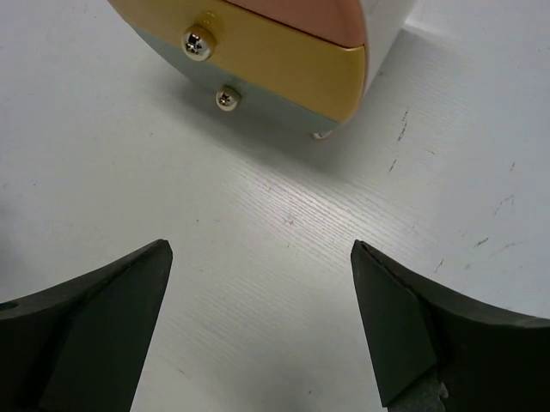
the yellow drawer at (275, 58) z distance from camera ... 21.2cm
lens-to-spot at pixel (271, 31) distance ... 19.0cm
the spot at pixel (523, 299) depth estimate ... 29.2cm
camera depth of the spot at pixel (477, 324) ... 6.1cm
the spot at pixel (135, 172) distance to camera ... 37.0cm
the spot at pixel (64, 180) depth estimate ... 38.1cm
sensor-to-spot at pixel (328, 172) distance ... 33.9cm
